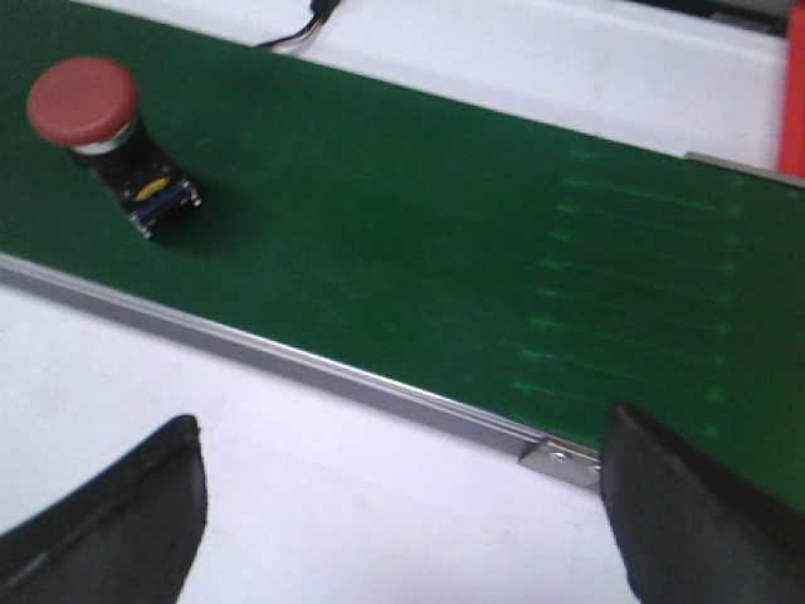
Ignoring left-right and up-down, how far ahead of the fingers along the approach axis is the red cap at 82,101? The red cap at 82,101 is 12.8 cm ahead.
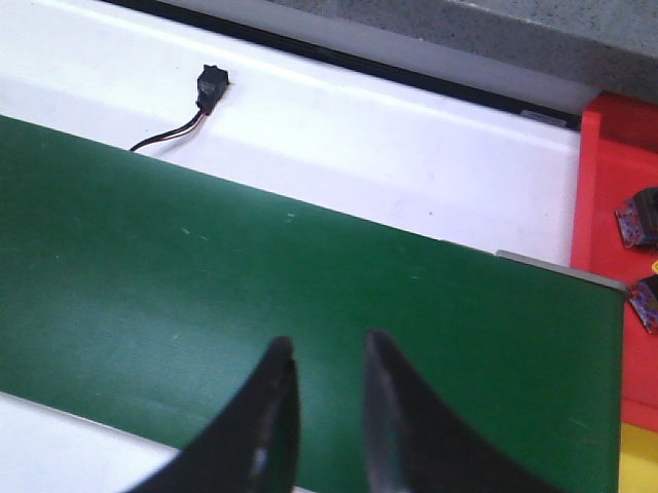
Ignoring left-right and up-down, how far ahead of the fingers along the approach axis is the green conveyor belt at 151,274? The green conveyor belt at 151,274 is 16.0 cm ahead.
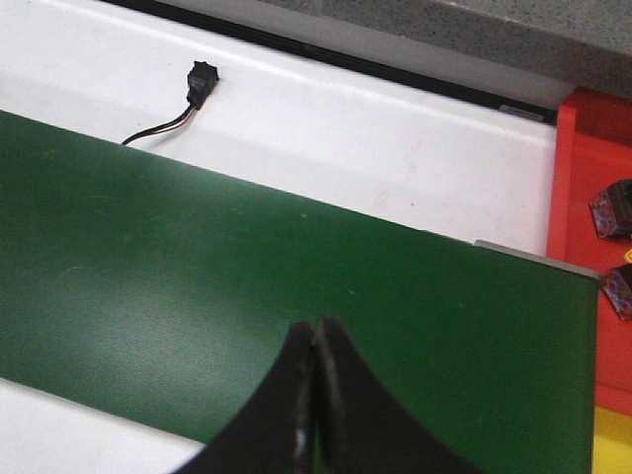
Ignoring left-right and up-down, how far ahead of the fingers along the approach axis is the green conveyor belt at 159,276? The green conveyor belt at 159,276 is 15.4 cm ahead.
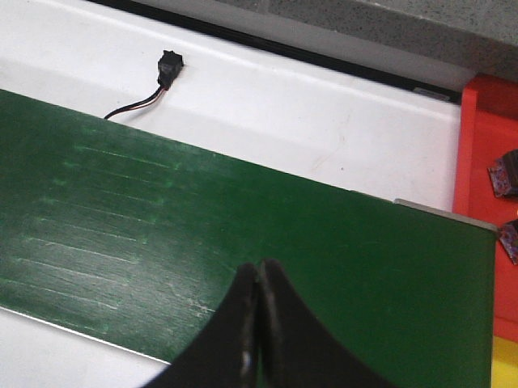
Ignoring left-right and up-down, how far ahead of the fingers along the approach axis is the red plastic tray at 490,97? The red plastic tray at 490,97 is 30.1 cm ahead.
